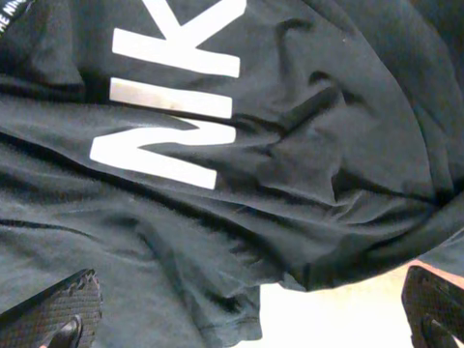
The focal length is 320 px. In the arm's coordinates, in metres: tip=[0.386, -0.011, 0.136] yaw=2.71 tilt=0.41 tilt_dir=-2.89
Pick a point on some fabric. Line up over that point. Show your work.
Fabric: pixel (209, 148)
Where the gripper would land: (189, 182)
Error right in the picture ~ 0.016 m
Error up in the picture ~ 0.024 m
Picture right, in the arm's axes = (cos(yaw), sin(yaw)) = (cos(2.71), sin(2.71)) = (-0.908, 0.418)
Picture up, in the arm's axes = (-sin(yaw), cos(yaw)) = (-0.418, -0.908)
Move = error right * picture right + error up * picture up = 0.016 * (-0.908, 0.418) + 0.024 * (-0.418, -0.908) = (-0.025, -0.015) m
Goal = tip + move = (0.386, -0.011) + (-0.025, -0.015) = (0.361, -0.026) m
Distance to move = sqrt((-0.025)**2 + (-0.015)**2) = 0.029 m
Lined up before the move (within 0.02 m)? 0.029 >= 0.02, so no
